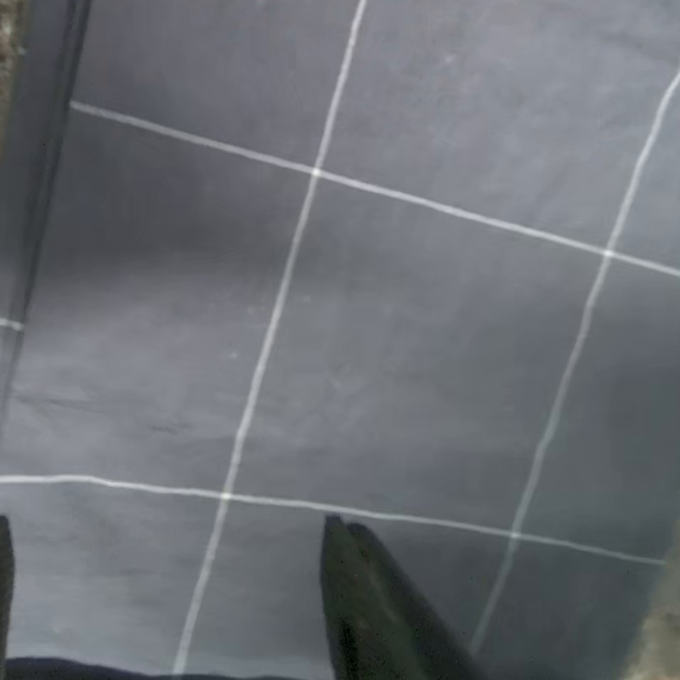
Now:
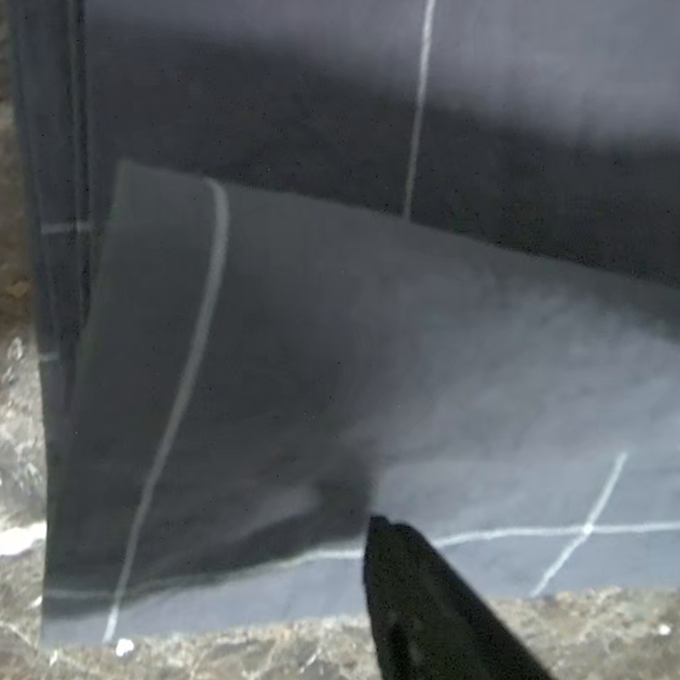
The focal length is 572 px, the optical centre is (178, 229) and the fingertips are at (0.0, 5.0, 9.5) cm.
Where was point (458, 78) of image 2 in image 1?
[311, 280]
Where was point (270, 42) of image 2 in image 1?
[185, 224]
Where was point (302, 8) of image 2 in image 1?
[212, 206]
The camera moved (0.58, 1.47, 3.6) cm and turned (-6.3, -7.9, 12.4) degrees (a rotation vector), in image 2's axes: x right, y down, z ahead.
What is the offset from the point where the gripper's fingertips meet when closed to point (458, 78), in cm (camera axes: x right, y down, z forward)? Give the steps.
In image 1: (311, 280)
Lens distortion: small, but non-square pixels can throw off triangulation
Estimated depth ~ 9.7 cm
Right of the camera ~ 4.8 cm
Down from the camera ~ -2.4 cm
Offset = (right, down, depth) - fingertips = (4.8, -2.4, 9.7) - (0.0, 5.0, 9.5) = (4.8, -7.4, 0.2) cm
If I closed now, would that point be between the fingertips? no
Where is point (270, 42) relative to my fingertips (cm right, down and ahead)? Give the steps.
In image 1: (185, 224)
Lens distortion: small, but non-square pixels can throw off triangulation
Estimated depth ~ 9.8 cm
Right of the camera ~ 1.6 cm
Down from the camera ~ -3.0 cm
Offset = (right, down, depth) - fingertips = (1.6, -3.0, 9.8) - (0.0, 5.0, 9.5) = (1.6, -8.0, 0.3) cm
If I closed now, would that point be between the fingertips? no
